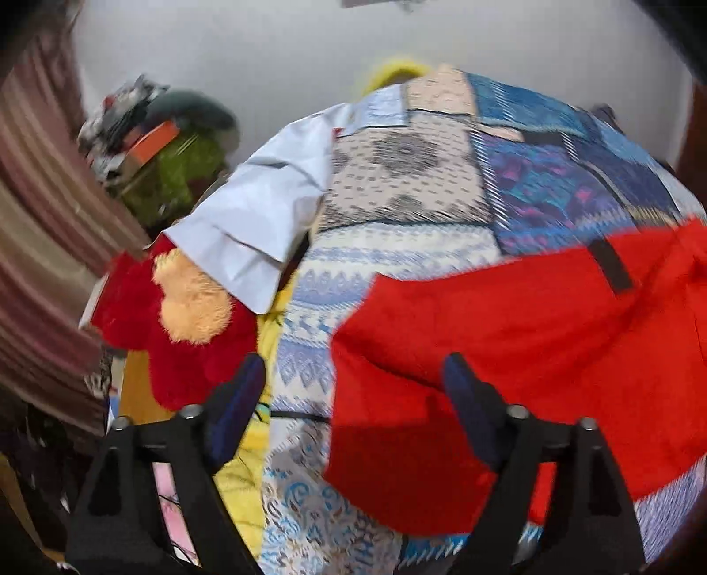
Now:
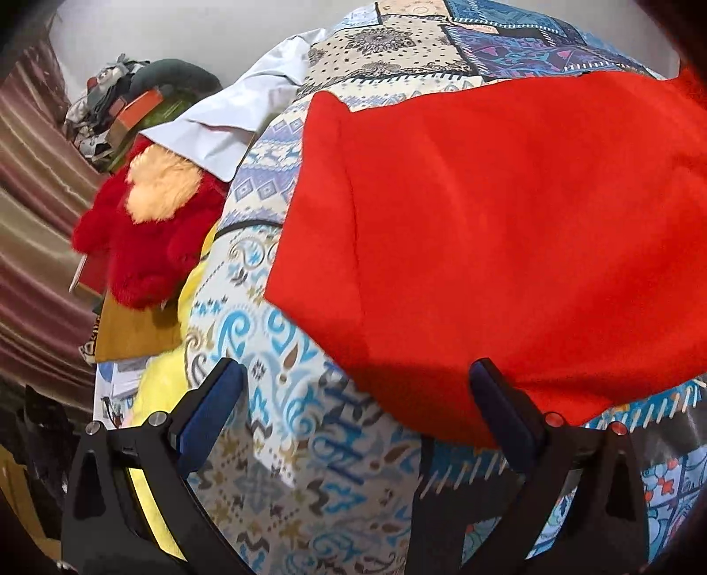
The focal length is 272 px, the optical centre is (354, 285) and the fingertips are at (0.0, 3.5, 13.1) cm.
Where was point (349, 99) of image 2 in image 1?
[373, 253]
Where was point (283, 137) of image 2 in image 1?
[313, 299]
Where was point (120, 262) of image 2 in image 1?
[159, 374]
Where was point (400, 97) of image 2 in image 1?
[421, 259]
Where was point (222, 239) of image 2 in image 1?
[278, 421]
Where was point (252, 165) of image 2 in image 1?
[290, 337]
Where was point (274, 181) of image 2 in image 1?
[311, 363]
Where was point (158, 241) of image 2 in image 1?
[195, 361]
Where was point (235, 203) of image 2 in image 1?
[283, 387]
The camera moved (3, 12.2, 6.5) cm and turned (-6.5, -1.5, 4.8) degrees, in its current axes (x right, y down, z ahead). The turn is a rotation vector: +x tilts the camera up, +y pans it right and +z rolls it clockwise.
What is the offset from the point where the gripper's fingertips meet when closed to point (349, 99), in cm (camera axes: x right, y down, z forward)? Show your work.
Match in image 1: (373, 253)
Lens distortion: too large to triangulate
Estimated depth: about 23.7 cm
Right of the camera: about -0.5 cm
Down from the camera: about -19.4 cm
From the fingertips = (right, down, depth) - fingertips = (-0.5, -19.4, 23.7) - (0.0, 3.5, 13.1) = (-0.5, -22.9, 10.6) cm
If I closed now, would that point be between the fingertips? no
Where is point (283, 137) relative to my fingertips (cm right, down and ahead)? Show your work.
Match in image 1: (313, 299)
Lens distortion: too large to triangulate
Estimated depth: about 22.2 cm
Right of the camera: about -6.7 cm
Down from the camera: about -13.8 cm
From the fingertips = (right, down, depth) - fingertips = (-6.7, -13.8, 22.2) - (0.0, 3.5, 13.1) = (-6.7, -17.3, 9.1) cm
If I closed now, would that point be between the fingertips? no
